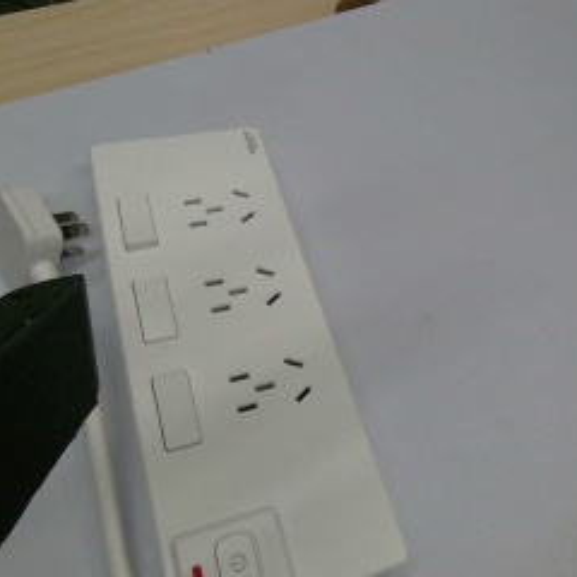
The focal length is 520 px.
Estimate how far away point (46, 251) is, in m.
0.219
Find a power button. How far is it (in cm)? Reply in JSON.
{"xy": [236, 549], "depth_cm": 18.0}
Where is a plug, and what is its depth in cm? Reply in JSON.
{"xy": [30, 234], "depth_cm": 21.2}
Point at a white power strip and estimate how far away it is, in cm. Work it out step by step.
Location: (268, 494)
Opposite edges: (128, 380), (333, 341)
Apparent size = √((333 − 128)² + (380 − 341)²) = 209 px
Real size ≈ 8.4 cm
Depth = focal length × real size / apparent size = 520 × 8.4 / 209 = 20.9 cm
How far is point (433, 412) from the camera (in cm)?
24.0
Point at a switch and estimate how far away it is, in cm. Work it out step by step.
Location: (171, 388)
Opposite edges: (168, 373), (184, 446)
Apparent size = √((184 − 168)² + (446 − 373)²) = 75 px
Real size ≈ 2.9 cm
Depth = focal length × real size / apparent size = 520 × 2.9 / 75 = 20.1 cm
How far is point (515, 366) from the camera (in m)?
0.260
